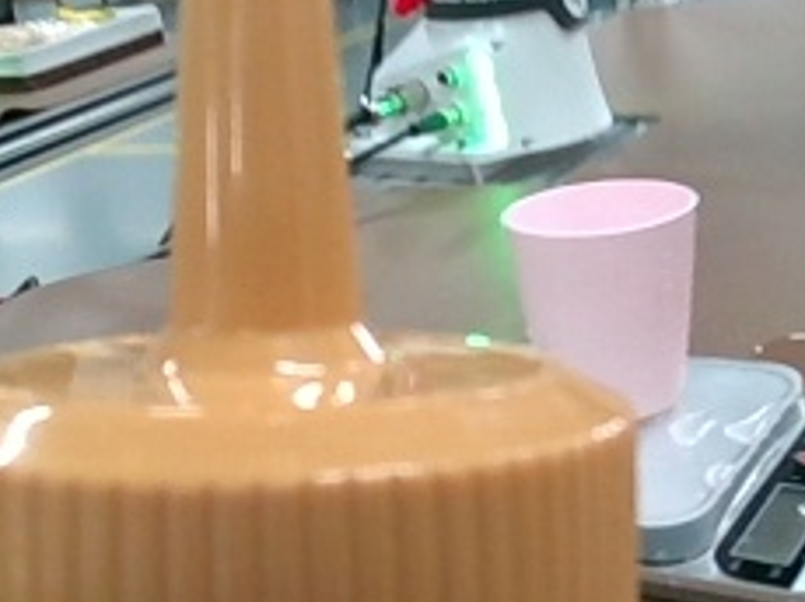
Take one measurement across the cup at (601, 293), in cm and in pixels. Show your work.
True size ≈ 6.6 cm
Opposite edges: (521, 288), (692, 300)
Apparent size = √((692 − 521)² + (300 − 288)²) = 171 px
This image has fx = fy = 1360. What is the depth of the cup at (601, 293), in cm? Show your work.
Depth = focal length × true size ÷ apparent size = 1360 × 6.6 ÷ 171 = 52.5 cm
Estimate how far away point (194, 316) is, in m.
0.085
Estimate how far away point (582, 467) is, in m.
0.075
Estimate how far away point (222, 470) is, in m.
0.066
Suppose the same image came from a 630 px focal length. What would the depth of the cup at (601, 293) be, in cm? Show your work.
Depth = focal length × true size ÷ apparent size = 630 × 6.6 ÷ 171 = 24.3 cm
